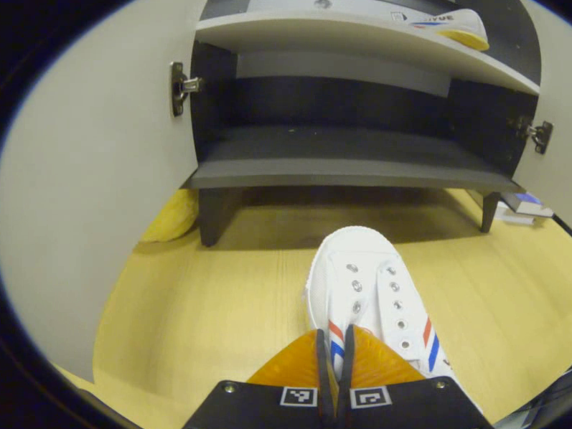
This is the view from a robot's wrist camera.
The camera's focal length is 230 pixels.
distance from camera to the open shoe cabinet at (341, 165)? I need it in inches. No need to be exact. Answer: 9 inches.
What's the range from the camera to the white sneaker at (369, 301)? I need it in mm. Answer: 136 millimeters.
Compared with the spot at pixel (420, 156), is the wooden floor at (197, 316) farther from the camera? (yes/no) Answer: No.
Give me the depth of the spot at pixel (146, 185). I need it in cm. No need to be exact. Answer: 15 centimeters.
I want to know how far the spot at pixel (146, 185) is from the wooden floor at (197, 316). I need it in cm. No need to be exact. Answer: 16 centimeters.
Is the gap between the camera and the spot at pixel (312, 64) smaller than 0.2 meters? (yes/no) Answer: No.
